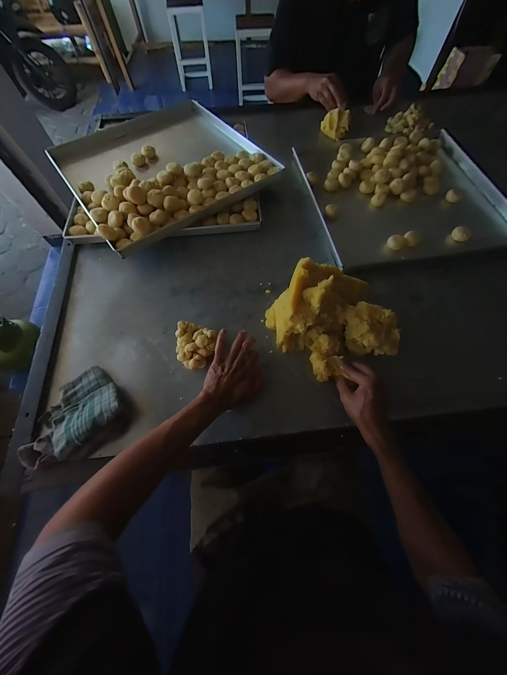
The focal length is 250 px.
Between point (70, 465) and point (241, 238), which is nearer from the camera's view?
point (70, 465)

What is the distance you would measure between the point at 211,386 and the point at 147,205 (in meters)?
0.489

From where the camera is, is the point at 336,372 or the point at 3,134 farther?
the point at 3,134

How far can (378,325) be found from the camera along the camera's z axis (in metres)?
0.468

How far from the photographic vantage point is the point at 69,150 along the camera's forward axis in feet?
2.455

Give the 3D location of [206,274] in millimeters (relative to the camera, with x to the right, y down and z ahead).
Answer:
(-115, -153, 603)

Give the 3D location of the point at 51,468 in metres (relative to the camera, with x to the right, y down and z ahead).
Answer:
(-0.361, 0.234, 0.440)

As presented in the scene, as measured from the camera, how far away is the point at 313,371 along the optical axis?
50.1cm

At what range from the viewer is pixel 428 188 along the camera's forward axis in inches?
27.62

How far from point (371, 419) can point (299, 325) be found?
0.204 metres

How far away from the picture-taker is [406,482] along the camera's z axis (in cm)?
36.2

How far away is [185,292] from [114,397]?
0.271 m

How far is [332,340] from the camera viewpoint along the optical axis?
49.7 cm

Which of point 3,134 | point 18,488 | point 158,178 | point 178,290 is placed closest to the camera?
point 18,488

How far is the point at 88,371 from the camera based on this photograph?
50.9cm

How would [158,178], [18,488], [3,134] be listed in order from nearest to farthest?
[18,488] < [158,178] < [3,134]

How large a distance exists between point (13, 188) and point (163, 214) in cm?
138.0

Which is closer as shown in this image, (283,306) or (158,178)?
(283,306)

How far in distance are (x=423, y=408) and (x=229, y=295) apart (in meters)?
0.517

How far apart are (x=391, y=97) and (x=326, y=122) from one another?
0.276 meters

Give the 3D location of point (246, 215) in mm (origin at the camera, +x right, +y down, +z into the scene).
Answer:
(-18, -326, 659)

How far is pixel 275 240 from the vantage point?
0.663 meters

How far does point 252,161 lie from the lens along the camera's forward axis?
71.1cm
